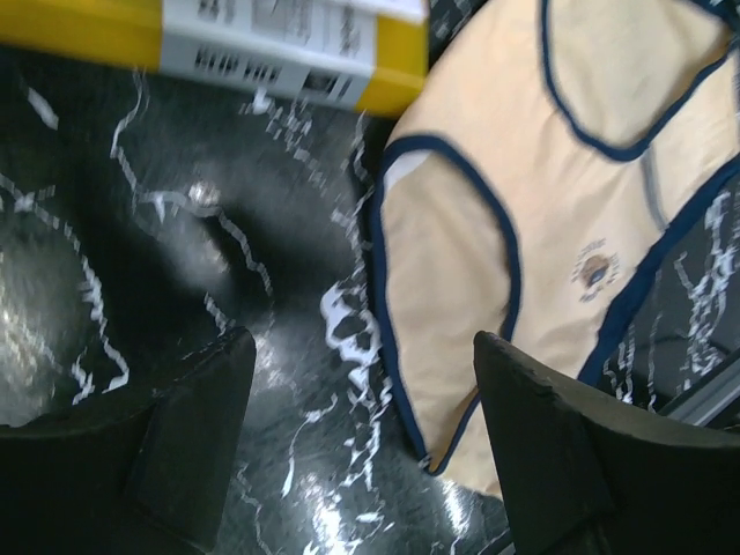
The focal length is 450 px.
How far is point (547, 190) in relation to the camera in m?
0.237

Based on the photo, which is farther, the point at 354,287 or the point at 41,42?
the point at 354,287

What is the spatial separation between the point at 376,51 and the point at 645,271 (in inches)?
9.22

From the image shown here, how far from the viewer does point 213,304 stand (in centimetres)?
17.1

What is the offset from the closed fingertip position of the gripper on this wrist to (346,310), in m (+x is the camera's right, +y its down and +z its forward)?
(-0.009, -0.007, 0.050)

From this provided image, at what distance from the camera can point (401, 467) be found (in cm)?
23.4

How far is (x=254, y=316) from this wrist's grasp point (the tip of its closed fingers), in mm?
54

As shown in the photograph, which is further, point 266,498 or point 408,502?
point 408,502

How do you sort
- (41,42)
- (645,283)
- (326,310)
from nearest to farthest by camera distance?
(41,42) < (326,310) < (645,283)

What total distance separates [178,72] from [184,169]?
0.031m

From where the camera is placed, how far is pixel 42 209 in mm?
139

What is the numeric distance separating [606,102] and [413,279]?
15.2cm

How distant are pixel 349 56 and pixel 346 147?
0.117 ft

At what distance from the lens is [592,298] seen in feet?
0.912

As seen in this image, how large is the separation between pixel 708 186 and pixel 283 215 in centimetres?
30.2

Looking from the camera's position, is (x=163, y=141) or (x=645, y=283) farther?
(x=645, y=283)

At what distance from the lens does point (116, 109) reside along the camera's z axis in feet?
0.470

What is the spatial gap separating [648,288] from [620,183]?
0.081 meters

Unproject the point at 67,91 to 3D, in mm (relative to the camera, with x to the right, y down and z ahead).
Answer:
(-93, -58, 136)

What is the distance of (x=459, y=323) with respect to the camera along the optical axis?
231 mm

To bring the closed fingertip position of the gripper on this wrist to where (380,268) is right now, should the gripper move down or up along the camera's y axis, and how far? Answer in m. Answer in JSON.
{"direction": "up", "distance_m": 0.025}

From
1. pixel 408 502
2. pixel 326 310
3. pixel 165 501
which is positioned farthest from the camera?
pixel 408 502

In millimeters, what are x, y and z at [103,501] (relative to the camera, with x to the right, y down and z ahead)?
(-39, 32, 65)

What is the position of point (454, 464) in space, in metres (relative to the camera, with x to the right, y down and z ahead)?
(0.044, 0.097, 0.240)

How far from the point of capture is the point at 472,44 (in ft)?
0.647

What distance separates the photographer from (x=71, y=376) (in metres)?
0.152

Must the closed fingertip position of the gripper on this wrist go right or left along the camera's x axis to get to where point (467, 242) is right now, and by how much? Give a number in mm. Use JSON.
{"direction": "right", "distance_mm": 49}
